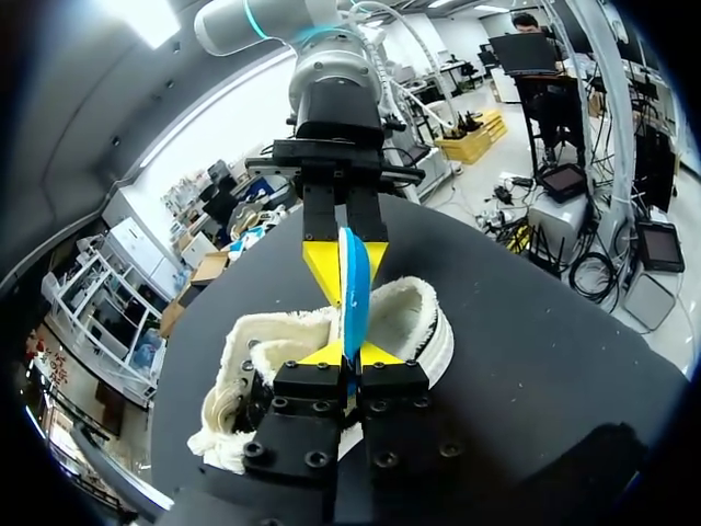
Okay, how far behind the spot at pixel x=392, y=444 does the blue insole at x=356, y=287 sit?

5.1 cm

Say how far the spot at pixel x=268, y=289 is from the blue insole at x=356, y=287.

30.0 cm

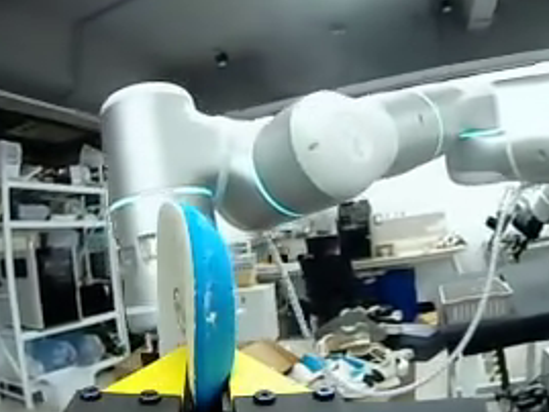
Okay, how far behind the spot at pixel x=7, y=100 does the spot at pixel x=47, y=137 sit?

110.5 cm

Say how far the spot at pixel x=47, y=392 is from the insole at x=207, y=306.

332.5 cm

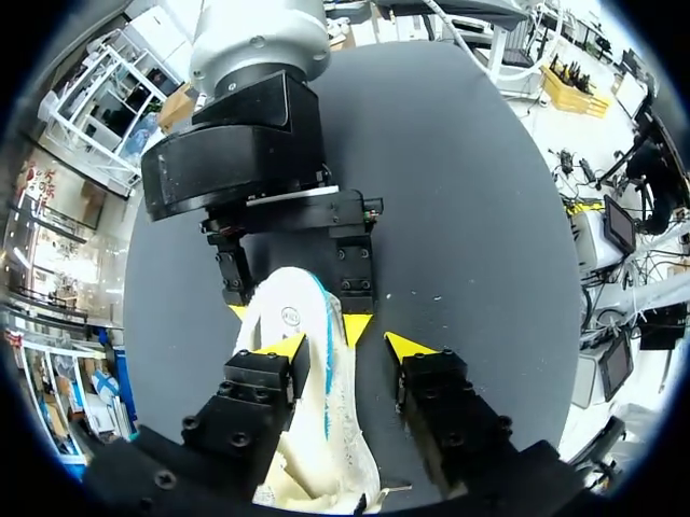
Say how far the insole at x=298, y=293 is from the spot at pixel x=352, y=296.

3.4 cm

